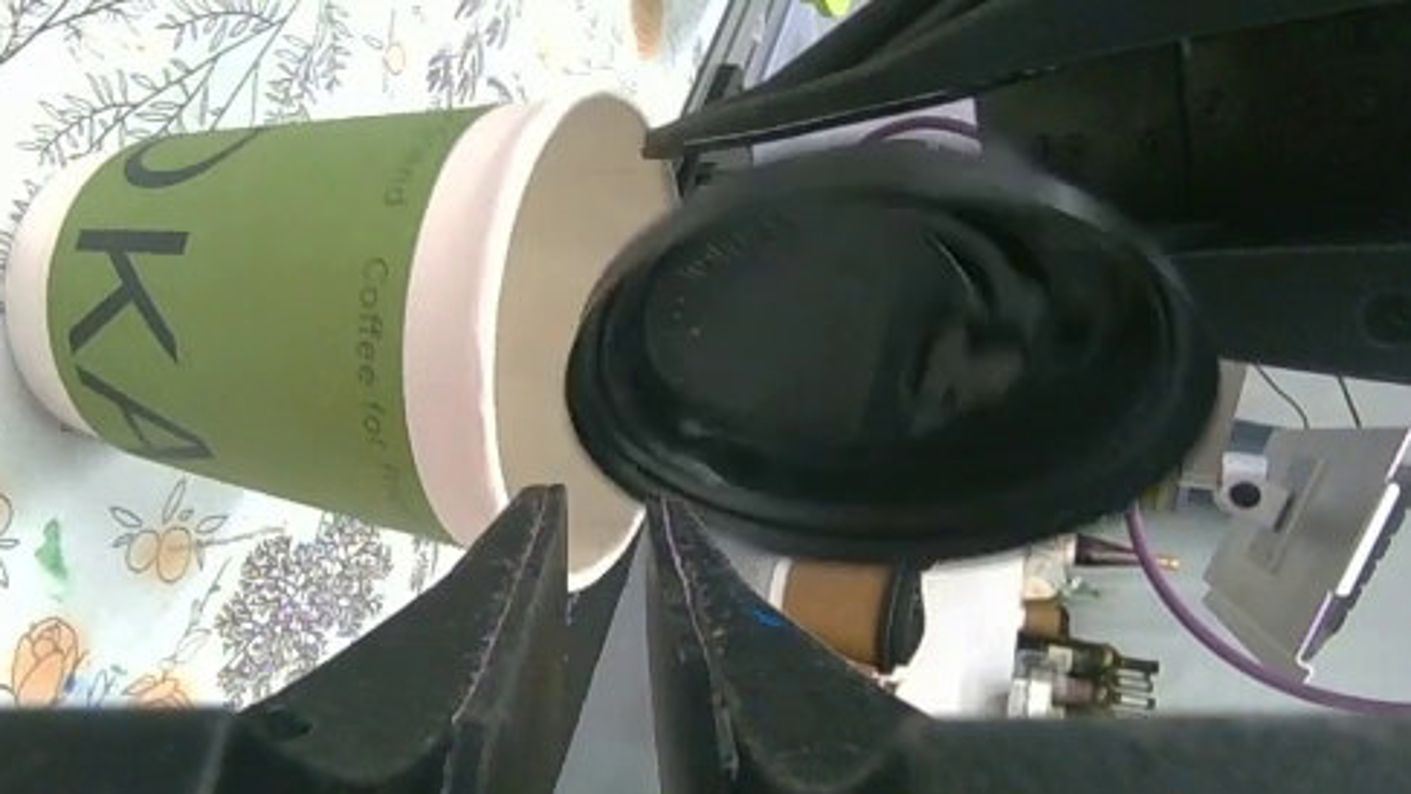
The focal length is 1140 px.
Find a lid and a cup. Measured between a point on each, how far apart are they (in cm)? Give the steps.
Lid: at (890, 349), depth ≈ 16.5 cm
Cup: at (325, 311), depth ≈ 16.9 cm
Gap in the image plane ≈ 8.3 cm
Depth gap = 16.9 - 16.5 = 0.4 cm
Distance = √(gap in the image plane² + depth gap²) = √(8.3² + 0.4²) = 8.3 cm
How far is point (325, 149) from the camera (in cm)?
18.6
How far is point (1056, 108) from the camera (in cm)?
21.8
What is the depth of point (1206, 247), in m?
0.18
